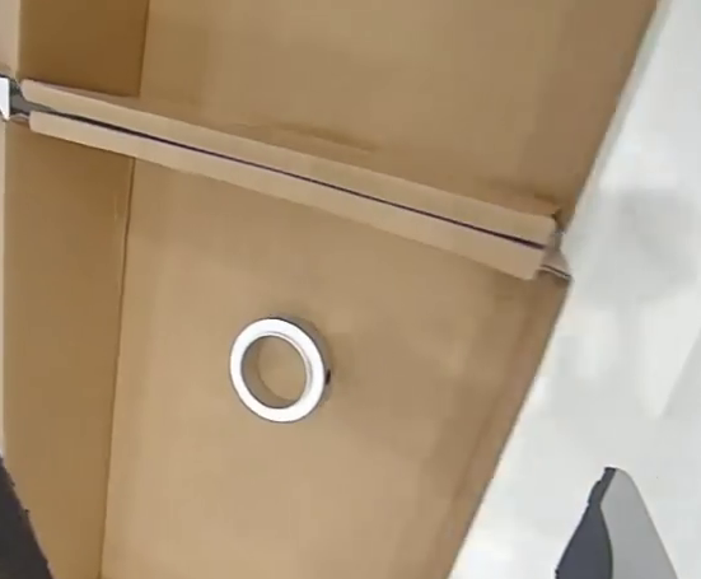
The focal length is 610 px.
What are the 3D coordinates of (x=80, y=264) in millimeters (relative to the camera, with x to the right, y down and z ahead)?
(-135, -14, 305)

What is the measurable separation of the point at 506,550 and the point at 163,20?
28.6 cm

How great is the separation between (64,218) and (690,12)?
25.8 cm

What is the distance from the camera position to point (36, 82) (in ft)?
0.833

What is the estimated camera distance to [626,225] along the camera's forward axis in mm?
240

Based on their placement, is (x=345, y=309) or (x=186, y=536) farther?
(x=186, y=536)

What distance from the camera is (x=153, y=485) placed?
0.342 m

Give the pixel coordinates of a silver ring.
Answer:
[280,370]

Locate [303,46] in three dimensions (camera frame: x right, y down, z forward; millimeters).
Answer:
(-20, -97, 276)

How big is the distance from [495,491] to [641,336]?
0.087 m

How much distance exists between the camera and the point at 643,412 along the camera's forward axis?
24.3cm

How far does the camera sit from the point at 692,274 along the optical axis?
0.234 m

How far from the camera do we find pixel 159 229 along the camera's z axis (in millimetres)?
314

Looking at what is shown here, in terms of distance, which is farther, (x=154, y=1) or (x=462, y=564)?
(x=154, y=1)

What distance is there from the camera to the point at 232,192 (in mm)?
295

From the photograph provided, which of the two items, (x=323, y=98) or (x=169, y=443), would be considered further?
(x=169, y=443)

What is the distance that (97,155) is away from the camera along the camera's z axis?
0.974 feet

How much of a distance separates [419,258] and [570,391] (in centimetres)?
8.2
